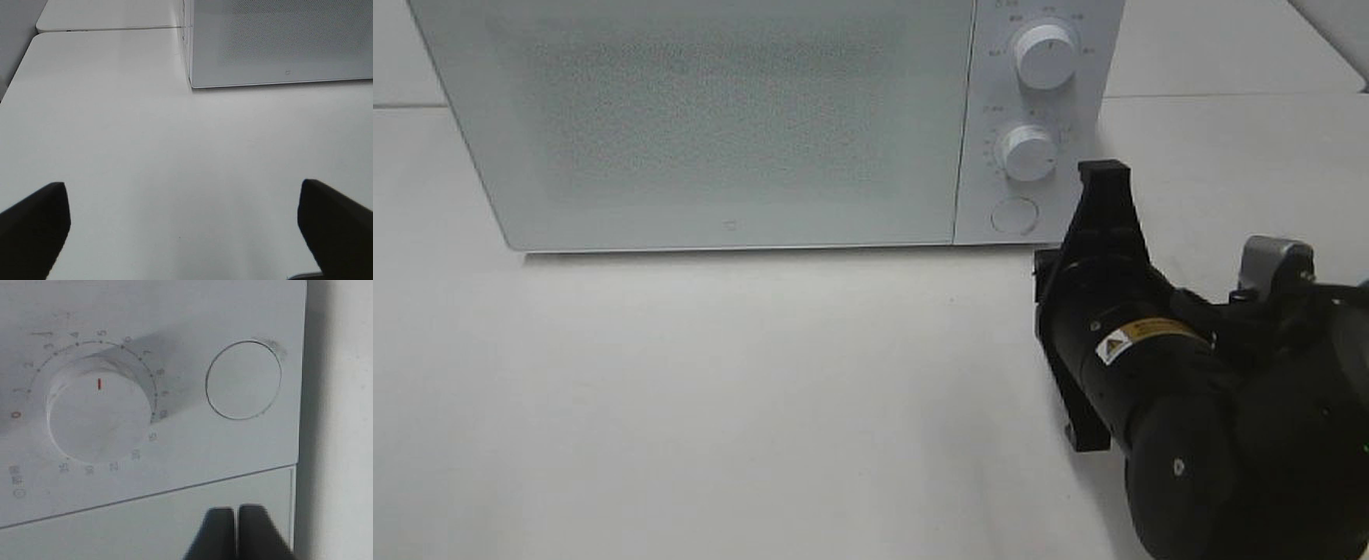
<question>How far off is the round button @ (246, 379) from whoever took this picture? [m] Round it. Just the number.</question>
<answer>0.22</answer>
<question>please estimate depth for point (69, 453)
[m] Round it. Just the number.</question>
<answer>0.19</answer>
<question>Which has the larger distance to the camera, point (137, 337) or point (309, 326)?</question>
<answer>point (309, 326)</answer>
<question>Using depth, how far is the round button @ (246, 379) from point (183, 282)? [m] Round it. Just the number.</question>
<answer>0.05</answer>
